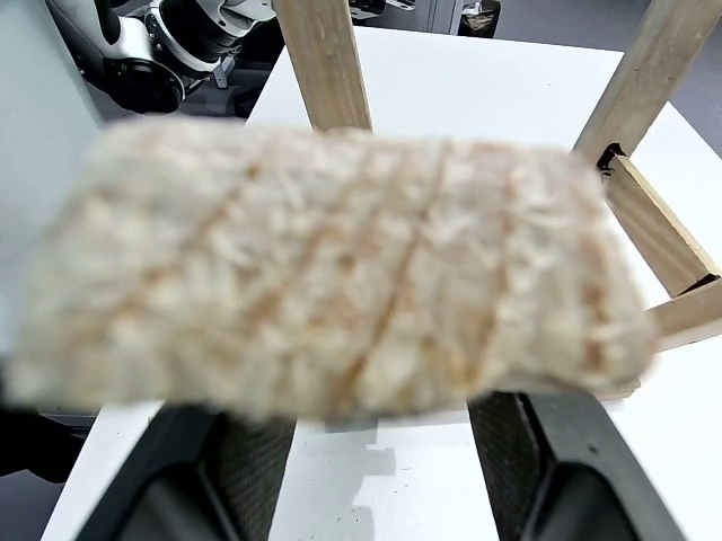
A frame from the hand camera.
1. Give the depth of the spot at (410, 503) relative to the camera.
229mm
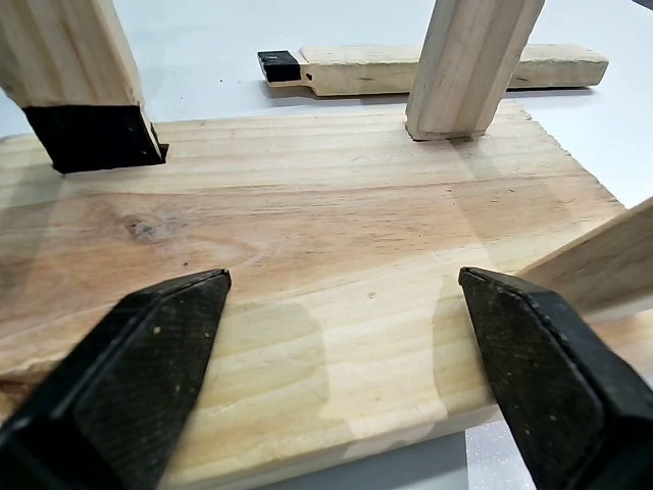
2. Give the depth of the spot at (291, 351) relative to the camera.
90mm
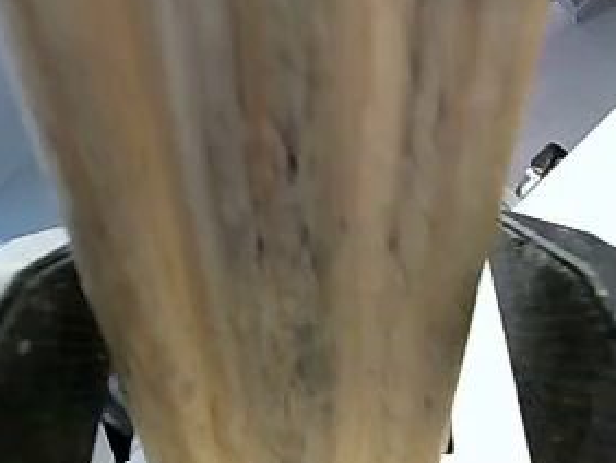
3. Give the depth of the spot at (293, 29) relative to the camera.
58mm
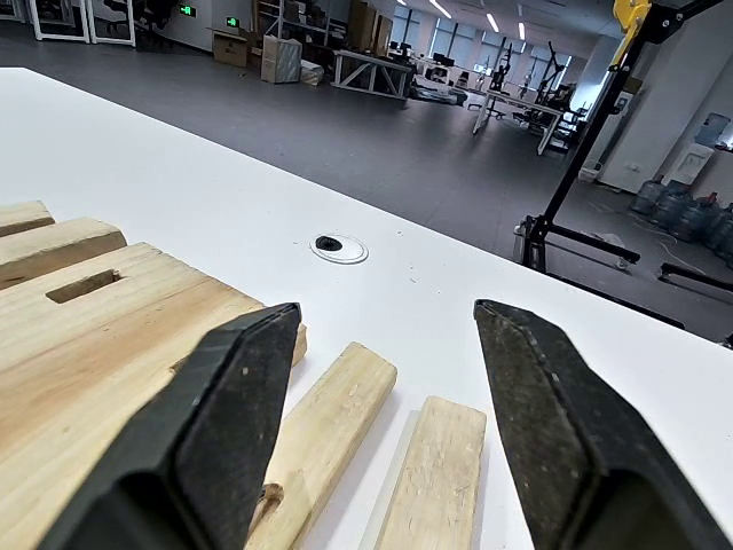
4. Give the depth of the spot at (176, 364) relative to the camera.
172mm
